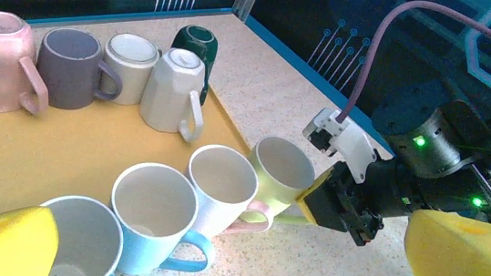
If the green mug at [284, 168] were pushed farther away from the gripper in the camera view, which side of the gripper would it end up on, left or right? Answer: right
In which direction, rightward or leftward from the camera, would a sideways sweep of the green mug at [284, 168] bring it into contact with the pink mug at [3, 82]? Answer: leftward
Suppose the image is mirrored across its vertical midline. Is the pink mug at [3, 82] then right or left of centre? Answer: right
